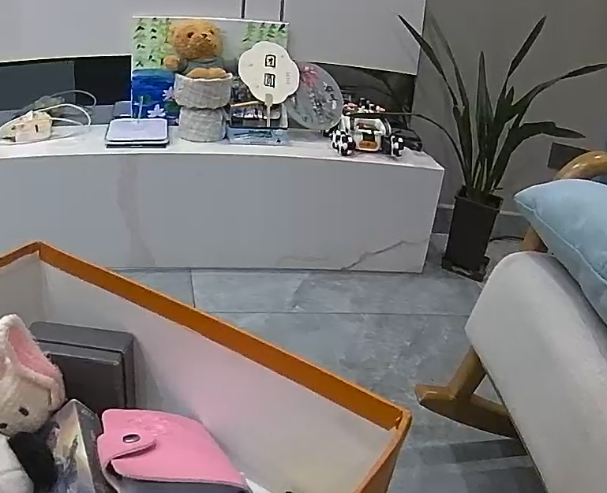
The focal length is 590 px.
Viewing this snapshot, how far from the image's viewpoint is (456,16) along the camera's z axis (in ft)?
5.155

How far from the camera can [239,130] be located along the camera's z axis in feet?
4.728

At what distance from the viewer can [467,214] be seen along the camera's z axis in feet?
5.254

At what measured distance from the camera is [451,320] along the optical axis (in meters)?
1.419

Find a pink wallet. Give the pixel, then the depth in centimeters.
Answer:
[173, 464], 29.3 centimeters

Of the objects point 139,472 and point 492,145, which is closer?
point 139,472

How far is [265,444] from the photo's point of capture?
0.352 metres

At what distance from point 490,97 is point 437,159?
25.2cm

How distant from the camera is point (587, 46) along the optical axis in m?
1.684

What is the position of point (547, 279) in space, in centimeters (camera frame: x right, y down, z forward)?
(32.3, 3.0, 73.4)

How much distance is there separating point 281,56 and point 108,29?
0.440 m

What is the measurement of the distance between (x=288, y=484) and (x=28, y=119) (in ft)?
4.170

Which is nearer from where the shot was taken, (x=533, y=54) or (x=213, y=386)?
(x=213, y=386)

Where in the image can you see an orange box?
(395, 461)

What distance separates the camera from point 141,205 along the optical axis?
4.443 ft

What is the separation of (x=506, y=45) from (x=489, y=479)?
4.104 feet

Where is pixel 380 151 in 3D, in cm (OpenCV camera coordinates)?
(20.1, -24.4, 149.6)

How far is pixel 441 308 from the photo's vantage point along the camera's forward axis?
146.3 centimetres

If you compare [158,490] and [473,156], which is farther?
[473,156]
